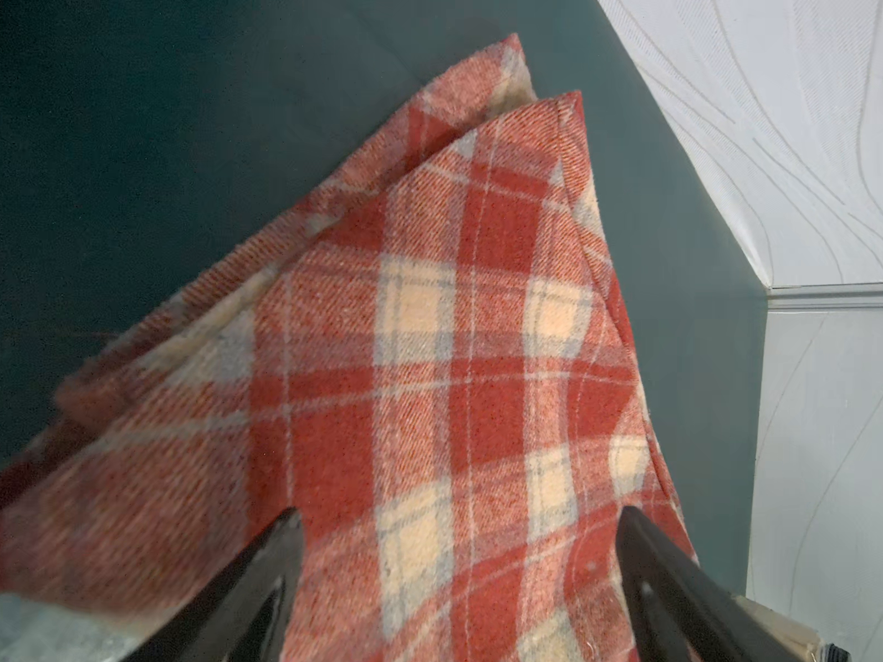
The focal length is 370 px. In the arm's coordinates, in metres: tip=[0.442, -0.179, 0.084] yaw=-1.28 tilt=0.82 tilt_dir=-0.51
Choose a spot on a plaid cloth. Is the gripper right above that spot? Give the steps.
Plaid cloth: pixel (388, 375)
Where the gripper would land: (358, 475)
Error right in the picture ≈ 0.013 m
Error up in the picture ≈ 0.035 m
Picture right, in the arm's axes = (cos(yaw), sin(yaw)) = (cos(-1.28), sin(-1.28)) = (0.287, -0.958)
Picture up, in the arm's axes = (-sin(yaw), cos(yaw)) = (0.958, 0.287)
Move = error right × picture right + error up × picture up = 0.013 × (0.287, -0.958) + 0.035 × (0.958, 0.287) = (0.037, -0.002) m
Target = tip + move = (0.442, -0.179) + (0.037, -0.002) = (0.479, -0.181) m
Distance to move = √(0.037² + (-0.002)²) = 0.037 m
Lined up (within 0.02 m)? 0.037 ≥ 0.02, so no
